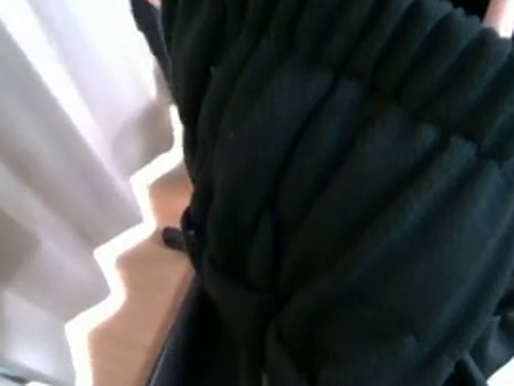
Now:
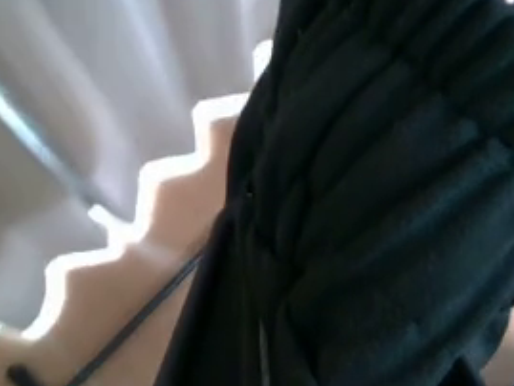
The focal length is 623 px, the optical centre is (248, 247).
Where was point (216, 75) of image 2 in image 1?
[103, 217]
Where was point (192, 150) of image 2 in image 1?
[106, 290]
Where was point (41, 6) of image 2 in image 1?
out of view
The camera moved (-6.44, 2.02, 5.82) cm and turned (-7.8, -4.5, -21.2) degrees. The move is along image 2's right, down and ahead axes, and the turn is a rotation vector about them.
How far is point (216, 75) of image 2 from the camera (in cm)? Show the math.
In image 1: (103, 217)
Lens distortion: small
Without the rotation = (103, 217) rotated by (7.8, 4.5, 21.2) degrees = (187, 92)
Parallax in x = 187 - 216 = -29 px
Pixels from centre = 187 - 248 = -61 px
Depth = (focal length * move right - pixels from centre * move ahead) / parallax = (623 * (-6.44) - (-61) * 5.82) / (-29) = (-4012.12 - (-355.02)) / (-29) = -3657.1 / (-29) = 126.1 cm
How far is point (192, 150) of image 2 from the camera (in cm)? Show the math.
In image 1: (106, 290)
Lens distortion: small
Without the rotation = (106, 290) rotated by (7.8, 4.5, 21.2) degrees = (165, 162)
Parallax in x = 165 - 192 = -27 px
Pixels from centre = 165 - 248 = -83 px
Depth = (focal length * move right - pixels from centre * move ahead) / parallax = (623 * (-6.44) - (-83) * 5.82) / (-27) = (-4012.12 - (-483.06)) / (-27) = -3529.06 / (-27) = 130.7 cm
